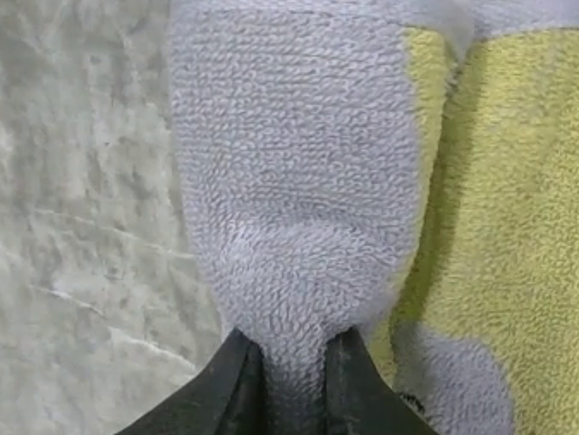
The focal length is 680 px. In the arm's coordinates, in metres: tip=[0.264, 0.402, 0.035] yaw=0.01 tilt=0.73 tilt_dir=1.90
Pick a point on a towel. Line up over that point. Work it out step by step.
Towel: pixel (574, 207)
Where the gripper would land: (326, 308)
Error right in the picture ≈ 0.056 m
Error up in the picture ≈ 0.028 m
Picture right, in the arm's axes = (cos(yaw), sin(yaw)) = (cos(0.01), sin(0.01)) = (1.000, 0.010)
Picture up, in the arm's axes = (-sin(yaw), cos(yaw)) = (-0.010, 1.000)
Move = error right × picture right + error up × picture up = 0.056 × (1.000, 0.010) + 0.028 × (-0.010, 1.000) = (0.056, 0.029) m
Goal = tip + move = (0.264, 0.402) + (0.056, 0.029) = (0.320, 0.431) m
Distance to move = √(0.056² + 0.029²) = 0.063 m
Lined up before moving (within 0.02 m)? 0.063 ≥ 0.02, so no
